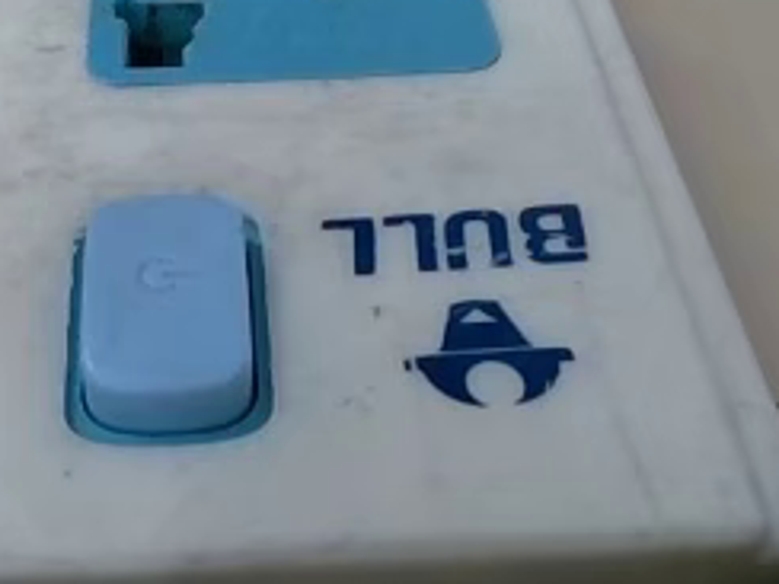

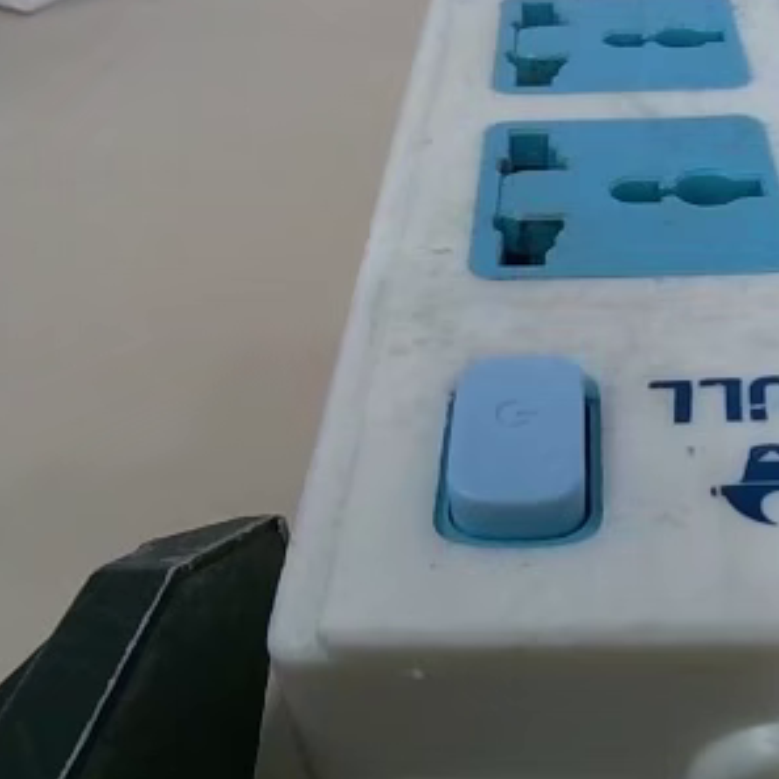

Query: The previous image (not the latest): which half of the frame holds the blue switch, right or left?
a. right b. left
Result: b
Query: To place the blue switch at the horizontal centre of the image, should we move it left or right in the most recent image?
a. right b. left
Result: b
